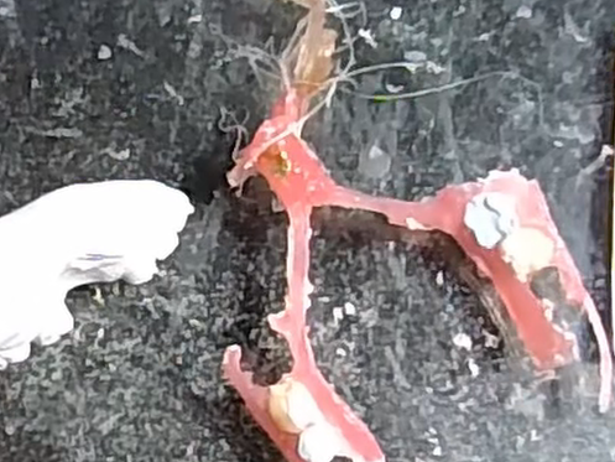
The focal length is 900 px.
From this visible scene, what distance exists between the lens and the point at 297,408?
7.10 inches

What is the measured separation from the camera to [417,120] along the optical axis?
0.208 m

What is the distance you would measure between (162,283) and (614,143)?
0.105m

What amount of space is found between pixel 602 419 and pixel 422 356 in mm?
40

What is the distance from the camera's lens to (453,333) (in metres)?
0.198

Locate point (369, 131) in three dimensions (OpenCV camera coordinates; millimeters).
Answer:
(14, -22, 209)

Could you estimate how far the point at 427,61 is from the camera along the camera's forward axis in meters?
0.209

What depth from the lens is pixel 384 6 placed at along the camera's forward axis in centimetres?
21.1

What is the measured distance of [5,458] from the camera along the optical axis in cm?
19.7

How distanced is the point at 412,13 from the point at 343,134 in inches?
1.26

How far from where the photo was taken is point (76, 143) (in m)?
0.208

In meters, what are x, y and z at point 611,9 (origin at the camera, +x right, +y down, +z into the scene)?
(0.068, -0.050, 0.210)

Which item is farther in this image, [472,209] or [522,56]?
[522,56]

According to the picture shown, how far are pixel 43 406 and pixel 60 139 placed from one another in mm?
62

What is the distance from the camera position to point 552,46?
20.9 centimetres

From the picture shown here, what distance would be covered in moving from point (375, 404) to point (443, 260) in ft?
0.115

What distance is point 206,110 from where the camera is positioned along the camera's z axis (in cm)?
20.9

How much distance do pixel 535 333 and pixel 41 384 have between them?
10.9 centimetres

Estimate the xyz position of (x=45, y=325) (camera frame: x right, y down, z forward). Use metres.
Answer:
(-0.056, 0.020, 0.189)

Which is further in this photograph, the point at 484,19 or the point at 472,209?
the point at 484,19
